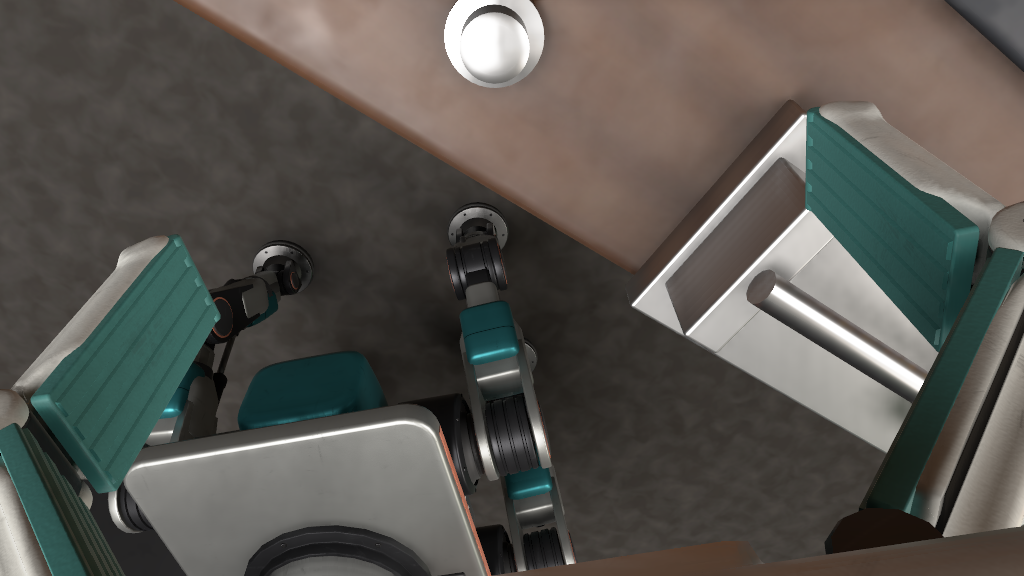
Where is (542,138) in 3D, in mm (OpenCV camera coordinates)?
(14, -69, 336)

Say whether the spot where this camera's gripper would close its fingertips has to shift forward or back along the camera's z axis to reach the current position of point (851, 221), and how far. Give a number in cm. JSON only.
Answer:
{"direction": "back", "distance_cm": 2.6}

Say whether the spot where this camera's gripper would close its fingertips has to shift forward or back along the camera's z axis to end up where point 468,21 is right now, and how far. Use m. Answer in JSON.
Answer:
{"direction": "forward", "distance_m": 0.120}

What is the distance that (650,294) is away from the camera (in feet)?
1.18

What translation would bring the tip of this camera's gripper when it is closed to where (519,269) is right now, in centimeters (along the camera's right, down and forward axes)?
(1.7, -1.4, 104.2)

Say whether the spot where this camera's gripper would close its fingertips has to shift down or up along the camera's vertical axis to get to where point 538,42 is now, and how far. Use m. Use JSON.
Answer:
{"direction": "up", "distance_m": 0.087}

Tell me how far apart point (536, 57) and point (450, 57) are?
0.120 feet

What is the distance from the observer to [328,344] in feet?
4.22

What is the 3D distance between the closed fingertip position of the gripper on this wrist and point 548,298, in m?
1.08

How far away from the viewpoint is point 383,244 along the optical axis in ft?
3.88

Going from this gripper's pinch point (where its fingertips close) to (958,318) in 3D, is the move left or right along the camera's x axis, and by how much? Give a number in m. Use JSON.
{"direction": "right", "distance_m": 0.064}

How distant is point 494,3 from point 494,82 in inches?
1.25

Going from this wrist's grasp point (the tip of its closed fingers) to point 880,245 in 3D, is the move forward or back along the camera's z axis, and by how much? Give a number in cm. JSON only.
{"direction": "back", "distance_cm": 3.7}

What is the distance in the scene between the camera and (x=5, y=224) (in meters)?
1.15

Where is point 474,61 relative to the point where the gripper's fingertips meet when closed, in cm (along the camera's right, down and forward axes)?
(-1.0, -7.4, 12.1)

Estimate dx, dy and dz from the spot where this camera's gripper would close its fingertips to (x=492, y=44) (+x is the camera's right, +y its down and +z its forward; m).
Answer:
(-0.003, -0.080, 0.118)

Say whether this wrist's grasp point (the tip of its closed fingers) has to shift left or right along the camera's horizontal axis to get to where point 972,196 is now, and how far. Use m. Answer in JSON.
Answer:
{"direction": "right", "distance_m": 0.078}

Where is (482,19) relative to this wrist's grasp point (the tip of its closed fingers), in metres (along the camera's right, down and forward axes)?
(-0.007, -0.089, 0.114)

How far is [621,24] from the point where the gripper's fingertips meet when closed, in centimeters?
17.5

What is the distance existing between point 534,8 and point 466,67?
0.125ft
